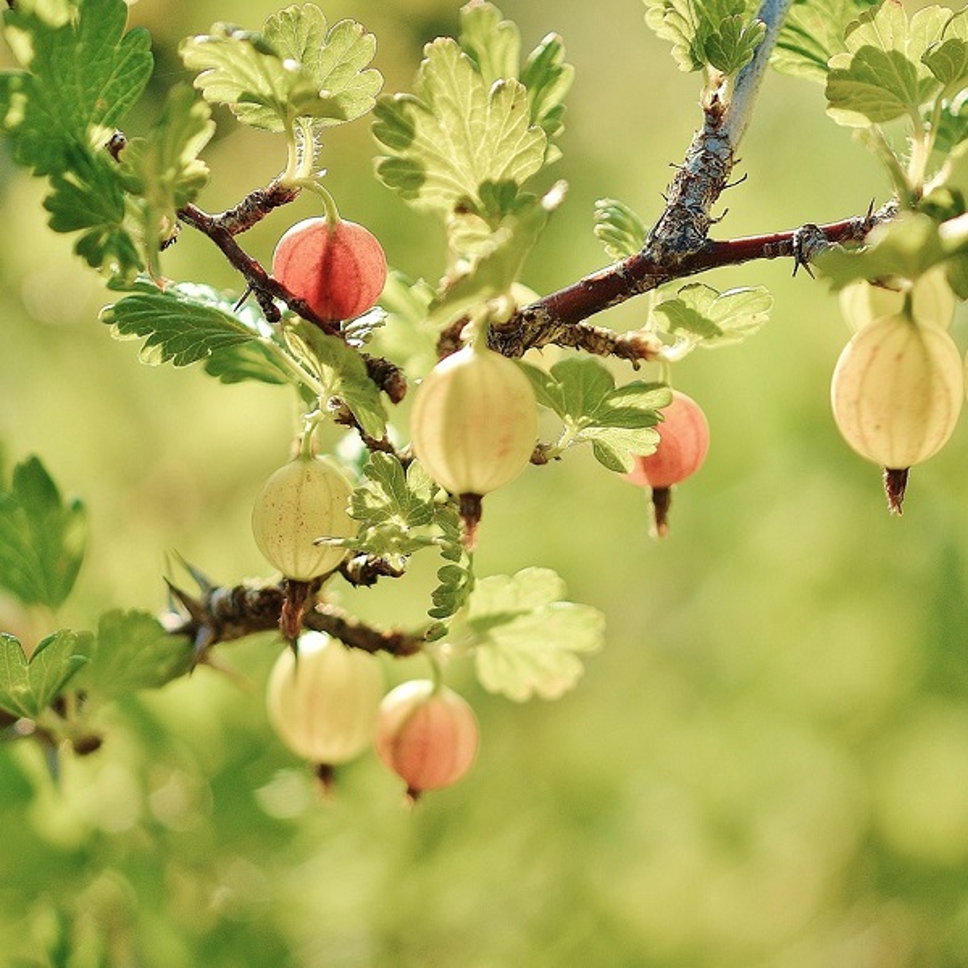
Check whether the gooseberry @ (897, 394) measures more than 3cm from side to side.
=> nope
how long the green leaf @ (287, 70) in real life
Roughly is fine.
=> 2cm
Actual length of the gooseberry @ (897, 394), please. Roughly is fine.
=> 2cm
